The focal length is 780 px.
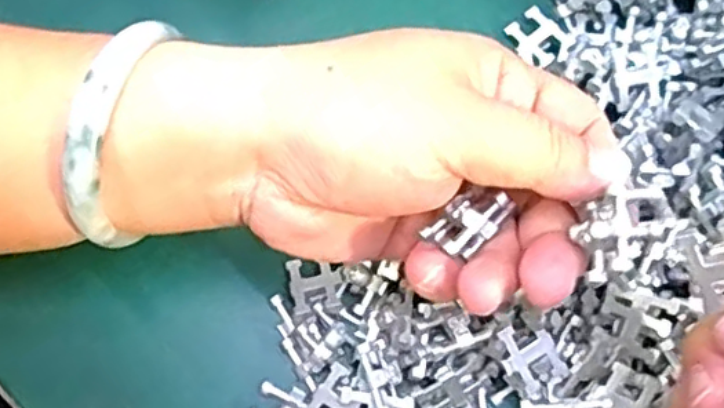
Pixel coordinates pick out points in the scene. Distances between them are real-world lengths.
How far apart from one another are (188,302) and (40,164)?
0.09 metres

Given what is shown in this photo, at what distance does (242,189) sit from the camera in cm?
21.4

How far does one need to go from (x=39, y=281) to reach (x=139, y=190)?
8.5cm

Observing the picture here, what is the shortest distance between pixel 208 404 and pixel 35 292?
0.07 meters

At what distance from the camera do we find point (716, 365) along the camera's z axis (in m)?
0.21

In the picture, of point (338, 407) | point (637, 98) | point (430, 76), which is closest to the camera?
point (430, 76)

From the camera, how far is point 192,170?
0.21 m

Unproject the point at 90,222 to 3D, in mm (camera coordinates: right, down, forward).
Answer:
(-76, 5, 217)

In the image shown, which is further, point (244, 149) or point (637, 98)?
point (637, 98)

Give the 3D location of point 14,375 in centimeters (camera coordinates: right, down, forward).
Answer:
(-11.9, 5.9, 26.5)

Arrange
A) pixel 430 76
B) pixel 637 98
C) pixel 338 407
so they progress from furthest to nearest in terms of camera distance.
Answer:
pixel 637 98 → pixel 338 407 → pixel 430 76

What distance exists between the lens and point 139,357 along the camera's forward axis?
0.27 m

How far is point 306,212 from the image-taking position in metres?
0.21

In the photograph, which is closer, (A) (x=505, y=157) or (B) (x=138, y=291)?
(A) (x=505, y=157)

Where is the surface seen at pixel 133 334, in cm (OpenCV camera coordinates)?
(-8.1, 4.6, 27.4)

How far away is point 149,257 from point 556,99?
153 mm

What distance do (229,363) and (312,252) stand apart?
0.225 feet

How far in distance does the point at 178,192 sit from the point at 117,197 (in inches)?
0.70

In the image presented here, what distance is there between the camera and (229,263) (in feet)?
0.92

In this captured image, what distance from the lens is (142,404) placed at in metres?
0.27

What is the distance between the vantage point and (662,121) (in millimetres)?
294

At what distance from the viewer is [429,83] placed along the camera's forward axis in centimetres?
20.1
